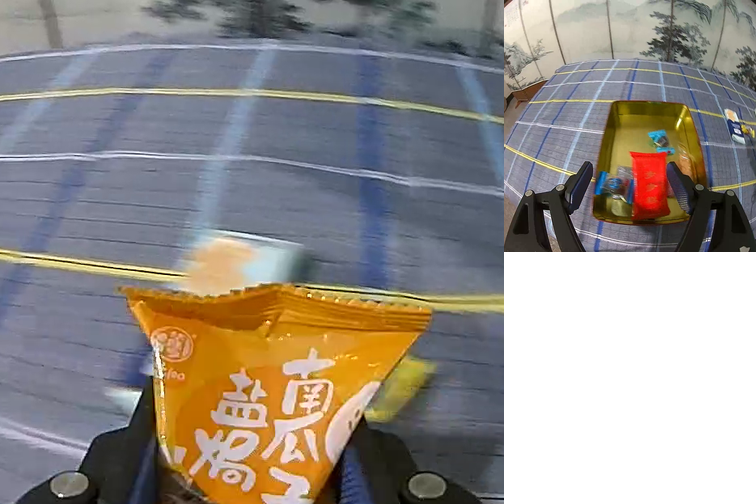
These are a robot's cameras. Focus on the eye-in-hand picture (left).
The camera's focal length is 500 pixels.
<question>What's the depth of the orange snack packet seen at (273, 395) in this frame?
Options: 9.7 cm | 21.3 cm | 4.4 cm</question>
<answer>9.7 cm</answer>
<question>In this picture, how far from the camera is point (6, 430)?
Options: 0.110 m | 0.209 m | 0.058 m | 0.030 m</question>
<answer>0.209 m</answer>
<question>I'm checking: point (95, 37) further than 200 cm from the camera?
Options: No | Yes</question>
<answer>No</answer>
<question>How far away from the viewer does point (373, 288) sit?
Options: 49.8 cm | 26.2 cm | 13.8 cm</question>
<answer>26.2 cm</answer>
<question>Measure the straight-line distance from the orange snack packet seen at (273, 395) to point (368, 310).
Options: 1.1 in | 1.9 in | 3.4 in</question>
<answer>1.1 in</answer>
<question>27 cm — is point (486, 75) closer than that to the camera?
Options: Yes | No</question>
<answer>No</answer>
